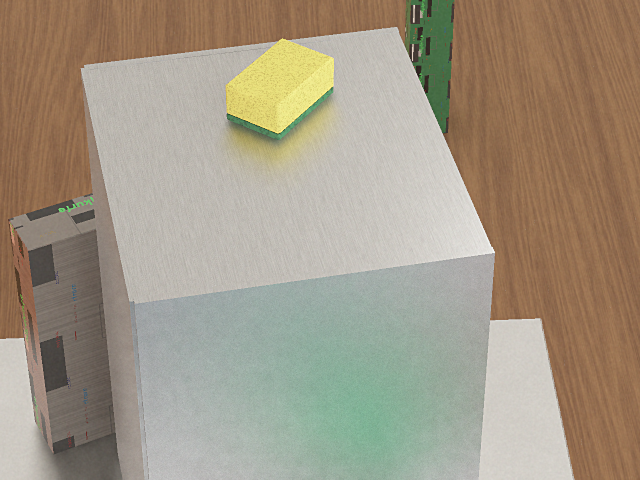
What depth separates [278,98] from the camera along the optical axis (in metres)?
1.67

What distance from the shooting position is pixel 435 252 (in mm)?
1570

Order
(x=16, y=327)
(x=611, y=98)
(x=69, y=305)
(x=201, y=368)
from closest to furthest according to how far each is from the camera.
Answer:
(x=201, y=368) < (x=69, y=305) < (x=16, y=327) < (x=611, y=98)

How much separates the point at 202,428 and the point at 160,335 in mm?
113

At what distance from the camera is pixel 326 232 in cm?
158.9

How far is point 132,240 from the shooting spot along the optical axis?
62.26 inches

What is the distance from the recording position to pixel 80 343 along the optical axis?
2001 millimetres

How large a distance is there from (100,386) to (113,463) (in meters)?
0.08

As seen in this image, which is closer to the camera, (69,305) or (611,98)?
(69,305)

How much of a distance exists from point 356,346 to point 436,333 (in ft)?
0.22

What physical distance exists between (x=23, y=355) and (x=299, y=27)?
6.920 feet

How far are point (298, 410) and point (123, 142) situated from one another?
0.27 m

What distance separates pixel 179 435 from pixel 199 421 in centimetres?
2.1

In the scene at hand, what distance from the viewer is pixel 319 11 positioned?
424.8cm

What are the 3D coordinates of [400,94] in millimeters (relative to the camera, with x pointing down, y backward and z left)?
(-127, -1733, -70)

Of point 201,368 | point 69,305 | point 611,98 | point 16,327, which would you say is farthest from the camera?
point 611,98

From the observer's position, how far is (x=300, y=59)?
5.606 feet

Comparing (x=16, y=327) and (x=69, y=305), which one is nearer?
(x=69, y=305)

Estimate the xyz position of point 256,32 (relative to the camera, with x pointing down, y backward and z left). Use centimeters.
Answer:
(-43.8, -418.7, 13.4)

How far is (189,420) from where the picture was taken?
5.299 feet

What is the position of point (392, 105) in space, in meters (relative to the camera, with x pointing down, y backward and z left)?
(-0.117, -1.720, -0.063)

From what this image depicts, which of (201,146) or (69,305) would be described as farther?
(69,305)

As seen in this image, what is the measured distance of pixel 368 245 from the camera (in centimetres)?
157.6
